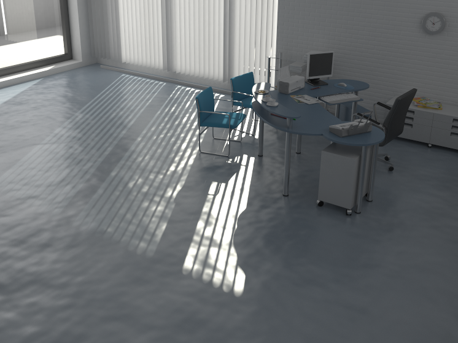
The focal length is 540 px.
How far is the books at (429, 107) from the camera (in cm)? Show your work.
Opposite edges: (417, 106), (442, 107)
Physical size: about 32.6 cm
Size in the image = sqrt((442 - 417)^2 + (107 - 106)^2) = 25 px
Depth = focal length * physical size / size in the image = 540 * 32.6 / 25 = 704.2 cm
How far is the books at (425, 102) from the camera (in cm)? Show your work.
Opposite edges: (413, 101), (441, 103)
Physical size: about 36.6 cm
Size in the image = sqrt((441 - 413)^2 + (103 - 101)^2) = 28 px
Depth = focal length * physical size / size in the image = 540 * 36.6 / 28 = 705.9 cm
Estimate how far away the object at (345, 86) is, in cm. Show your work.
Opposite edges: (335, 83), (353, 88)
Physical size: about 23.2 cm
Size in the image = sqrt((353 - 335)^2 + (88 - 83)^2) = 19 px
Depth = focal length * physical size / size in the image = 540 * 23.2 / 19 = 659.4 cm
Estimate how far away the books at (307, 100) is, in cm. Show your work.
Opposite edges: (293, 96), (321, 102)
Physical size: about 33.2 cm
Size in the image = sqrt((321 - 293)^2 + (102 - 96)^2) = 29 px
Depth = focal length * physical size / size in the image = 540 * 33.2 / 29 = 618.2 cm
